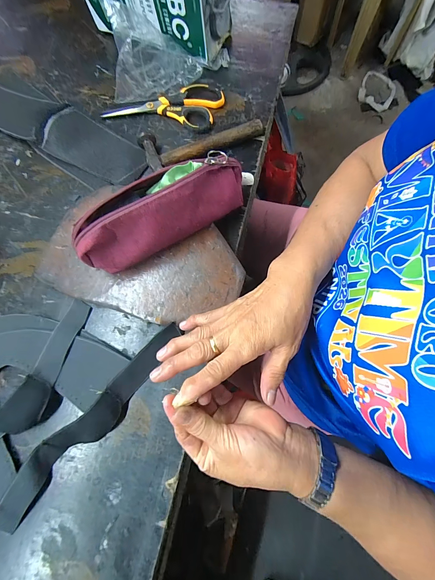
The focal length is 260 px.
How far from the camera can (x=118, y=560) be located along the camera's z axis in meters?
0.30

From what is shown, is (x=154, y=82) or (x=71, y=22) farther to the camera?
(x=71, y=22)

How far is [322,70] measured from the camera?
121.0 cm

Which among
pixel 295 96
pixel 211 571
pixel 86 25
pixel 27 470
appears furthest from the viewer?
pixel 295 96

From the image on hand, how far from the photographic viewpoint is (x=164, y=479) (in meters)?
0.31

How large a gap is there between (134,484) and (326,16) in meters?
1.74

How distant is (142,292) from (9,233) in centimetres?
23.4

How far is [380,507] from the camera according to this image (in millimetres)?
232

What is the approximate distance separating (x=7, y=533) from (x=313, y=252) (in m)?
0.45

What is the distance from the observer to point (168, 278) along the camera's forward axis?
1.144ft

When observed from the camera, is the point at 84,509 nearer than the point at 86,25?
Yes

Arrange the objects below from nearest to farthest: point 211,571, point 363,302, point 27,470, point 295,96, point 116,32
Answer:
1. point 363,302
2. point 27,470
3. point 116,32
4. point 211,571
5. point 295,96

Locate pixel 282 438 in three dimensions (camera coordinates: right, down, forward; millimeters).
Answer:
(63, 134, 242)

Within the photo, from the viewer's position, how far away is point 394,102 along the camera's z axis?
115.0 cm

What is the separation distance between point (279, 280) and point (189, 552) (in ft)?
3.80

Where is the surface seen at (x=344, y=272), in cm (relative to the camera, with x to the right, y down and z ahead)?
(13.3, -2.1, 25.4)

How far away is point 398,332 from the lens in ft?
0.58

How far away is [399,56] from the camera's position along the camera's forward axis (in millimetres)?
1104

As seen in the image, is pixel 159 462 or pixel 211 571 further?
pixel 211 571

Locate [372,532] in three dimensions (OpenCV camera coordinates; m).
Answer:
(0.141, 0.214, 0.234)

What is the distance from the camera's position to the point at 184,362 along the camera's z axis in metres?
0.25

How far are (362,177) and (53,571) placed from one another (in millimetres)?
545

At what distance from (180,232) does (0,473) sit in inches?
13.24
